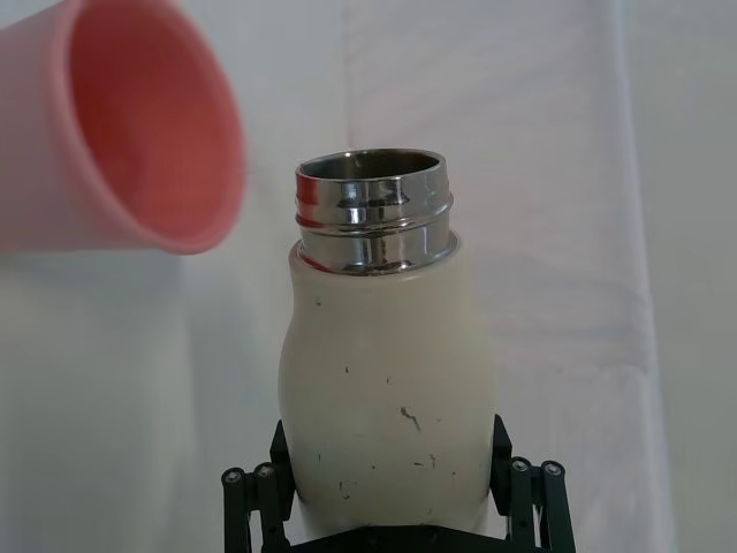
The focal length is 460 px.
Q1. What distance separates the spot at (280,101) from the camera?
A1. About 36.3 centimeters

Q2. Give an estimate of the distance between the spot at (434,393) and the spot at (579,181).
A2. About 40.2 centimeters

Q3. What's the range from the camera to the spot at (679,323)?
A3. About 48.2 centimeters

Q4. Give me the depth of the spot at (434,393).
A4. About 12.3 centimeters

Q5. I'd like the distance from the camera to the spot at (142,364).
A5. About 20.4 centimeters

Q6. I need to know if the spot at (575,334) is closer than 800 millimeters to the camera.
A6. Yes

